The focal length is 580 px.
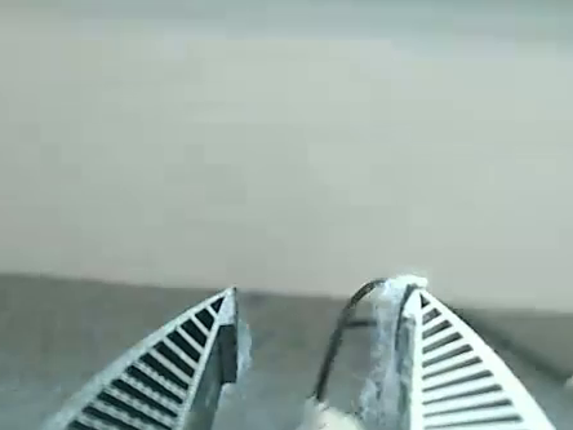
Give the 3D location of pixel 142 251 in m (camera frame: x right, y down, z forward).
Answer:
(-0.118, 0.030, 0.472)

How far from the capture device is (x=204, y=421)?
10.6cm

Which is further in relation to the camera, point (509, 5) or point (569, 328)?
point (569, 328)

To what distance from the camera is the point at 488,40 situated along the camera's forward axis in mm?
385

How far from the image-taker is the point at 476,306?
47.7cm

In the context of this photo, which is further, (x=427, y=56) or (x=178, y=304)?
(x=178, y=304)

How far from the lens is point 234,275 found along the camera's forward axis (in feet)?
1.58

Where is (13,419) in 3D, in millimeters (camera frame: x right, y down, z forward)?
(-164, 123, 345)

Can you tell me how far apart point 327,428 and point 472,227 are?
216 millimetres

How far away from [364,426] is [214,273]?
18.2cm

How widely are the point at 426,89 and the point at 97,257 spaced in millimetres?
287

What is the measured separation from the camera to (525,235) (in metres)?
0.45

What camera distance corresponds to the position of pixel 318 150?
1.405 feet

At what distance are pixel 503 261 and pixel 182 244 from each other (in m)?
0.26

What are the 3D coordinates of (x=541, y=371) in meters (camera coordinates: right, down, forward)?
(0.178, 0.109, 0.413)

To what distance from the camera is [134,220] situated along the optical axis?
1.507ft

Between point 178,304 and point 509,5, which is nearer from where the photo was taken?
point 509,5

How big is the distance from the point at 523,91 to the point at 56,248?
37.2cm

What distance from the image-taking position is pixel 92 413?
9.0cm

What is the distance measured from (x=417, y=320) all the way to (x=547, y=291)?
1.334ft

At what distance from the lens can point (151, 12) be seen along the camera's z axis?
0.38m
